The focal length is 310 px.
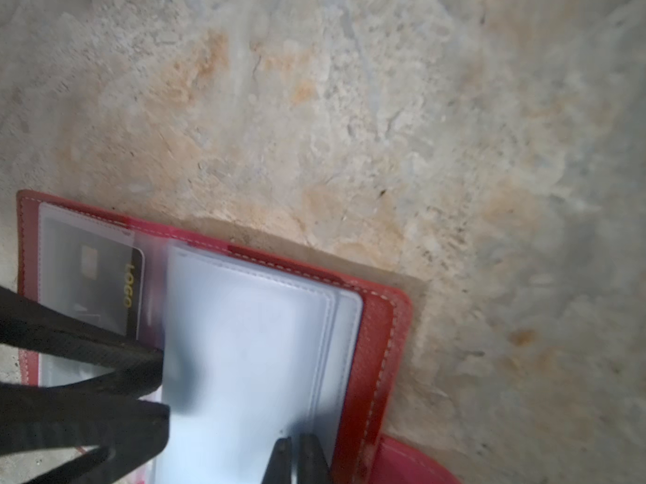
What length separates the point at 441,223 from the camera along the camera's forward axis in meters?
0.086

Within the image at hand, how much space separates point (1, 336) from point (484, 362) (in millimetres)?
134

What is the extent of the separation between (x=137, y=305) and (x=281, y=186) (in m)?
0.075

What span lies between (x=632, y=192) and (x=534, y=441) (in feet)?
0.192

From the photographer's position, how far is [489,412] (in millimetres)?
83

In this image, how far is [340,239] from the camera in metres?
0.094

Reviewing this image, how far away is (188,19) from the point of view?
4.24 inches

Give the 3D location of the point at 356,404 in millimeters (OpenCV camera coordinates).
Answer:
(10, 47, 93)

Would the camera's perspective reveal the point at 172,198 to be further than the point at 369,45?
Yes

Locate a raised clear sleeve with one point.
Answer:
(241,361)

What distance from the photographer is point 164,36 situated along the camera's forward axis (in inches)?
4.35

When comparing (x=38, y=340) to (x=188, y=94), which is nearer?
(x=38, y=340)

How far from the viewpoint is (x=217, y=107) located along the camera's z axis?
4.14 inches

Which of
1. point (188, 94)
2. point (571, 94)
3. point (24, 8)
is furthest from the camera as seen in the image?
point (24, 8)

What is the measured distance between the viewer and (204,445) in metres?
0.107

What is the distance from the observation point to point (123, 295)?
120 millimetres

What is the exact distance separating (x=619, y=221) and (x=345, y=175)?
0.062 meters

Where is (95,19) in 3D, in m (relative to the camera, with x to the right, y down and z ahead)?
(-0.086, -0.078, 0.120)
